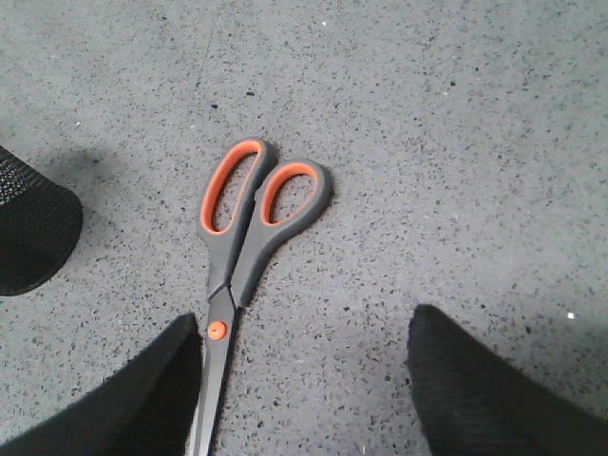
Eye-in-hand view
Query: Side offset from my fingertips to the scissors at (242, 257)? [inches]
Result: Left by 1.4 inches
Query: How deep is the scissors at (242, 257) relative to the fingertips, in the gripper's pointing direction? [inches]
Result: 5.4 inches
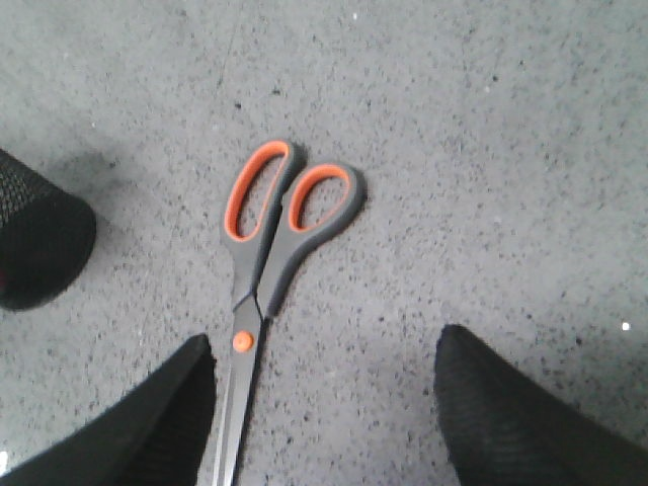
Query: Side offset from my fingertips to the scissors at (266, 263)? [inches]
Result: Left by 1.2 inches
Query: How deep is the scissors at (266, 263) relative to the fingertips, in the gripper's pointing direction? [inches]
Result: 5.4 inches
